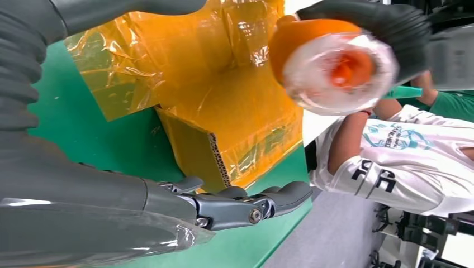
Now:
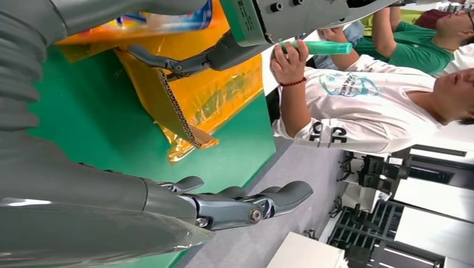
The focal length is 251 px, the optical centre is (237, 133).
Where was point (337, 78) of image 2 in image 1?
[380, 129]
